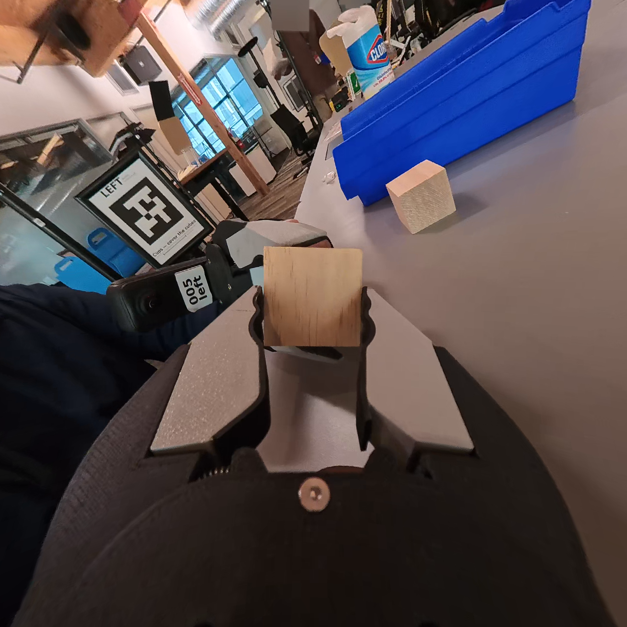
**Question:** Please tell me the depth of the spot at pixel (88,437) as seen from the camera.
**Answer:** 30.4 centimeters

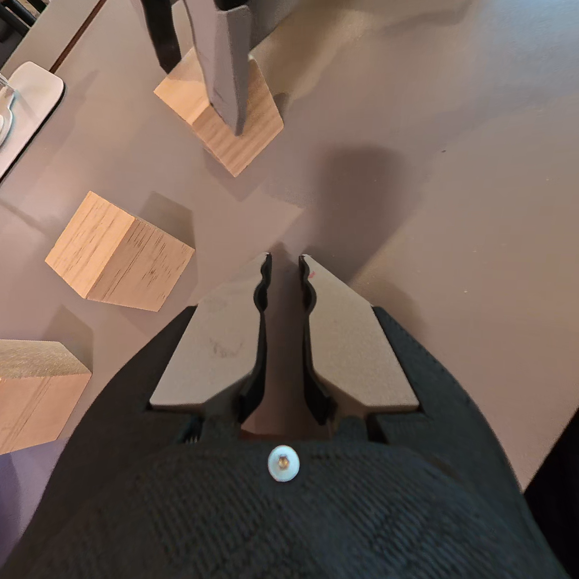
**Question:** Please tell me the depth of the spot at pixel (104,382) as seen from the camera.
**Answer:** 18.5 centimeters

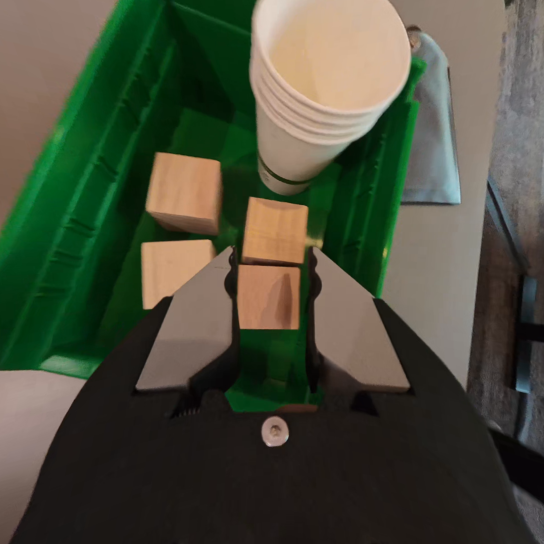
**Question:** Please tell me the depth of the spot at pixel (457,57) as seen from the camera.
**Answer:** 31.2 centimeters

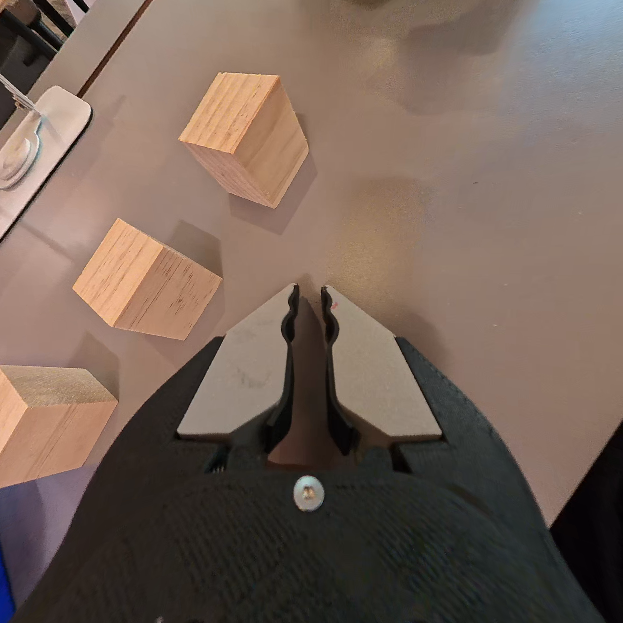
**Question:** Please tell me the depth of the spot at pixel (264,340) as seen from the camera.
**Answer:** 9.3 centimeters

